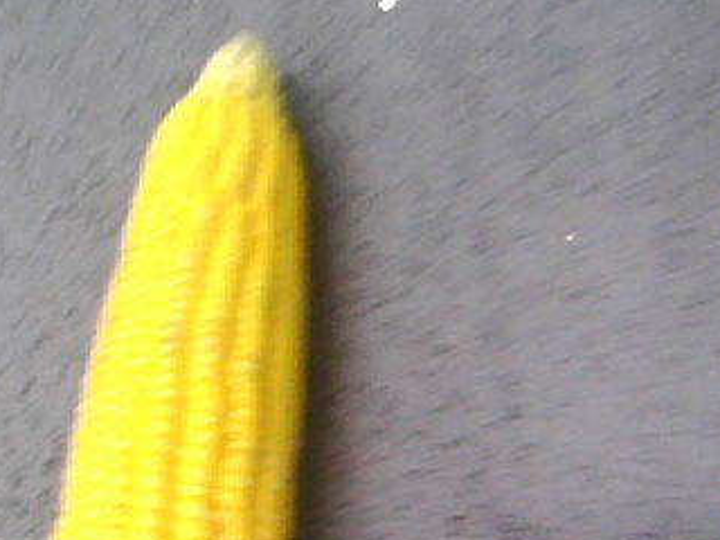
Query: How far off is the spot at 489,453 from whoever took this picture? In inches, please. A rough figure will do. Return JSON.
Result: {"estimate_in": 11}
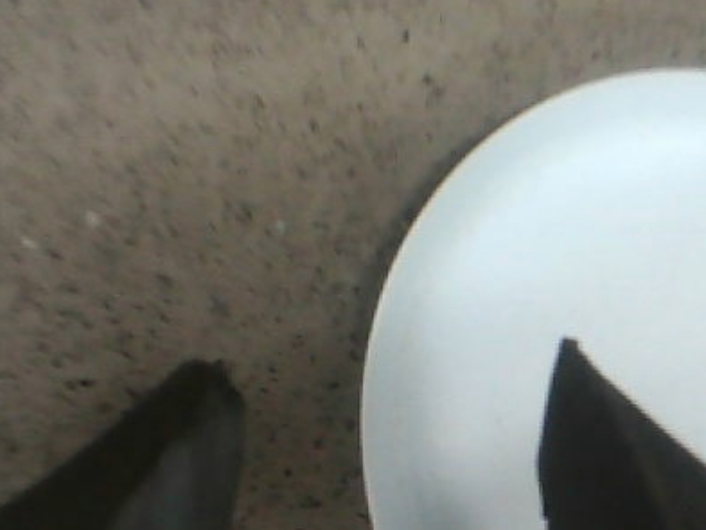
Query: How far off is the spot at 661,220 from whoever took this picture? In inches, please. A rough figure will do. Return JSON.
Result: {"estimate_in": 9}
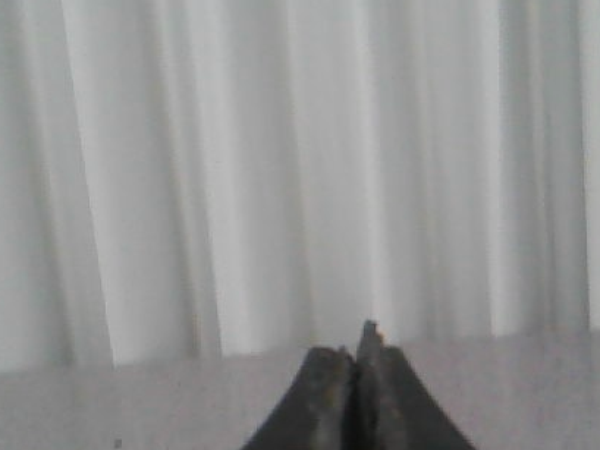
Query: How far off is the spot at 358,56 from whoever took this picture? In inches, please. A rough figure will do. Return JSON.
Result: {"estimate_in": 30}
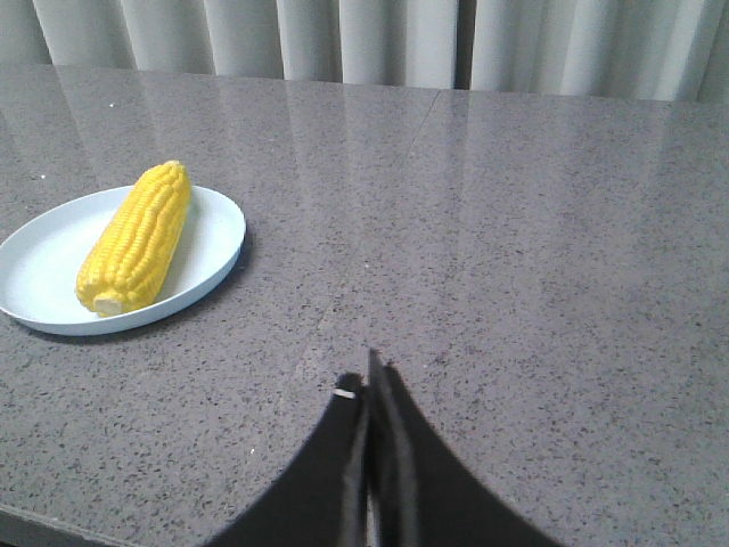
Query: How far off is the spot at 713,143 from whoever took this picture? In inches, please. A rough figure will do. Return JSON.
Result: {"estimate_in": 23}
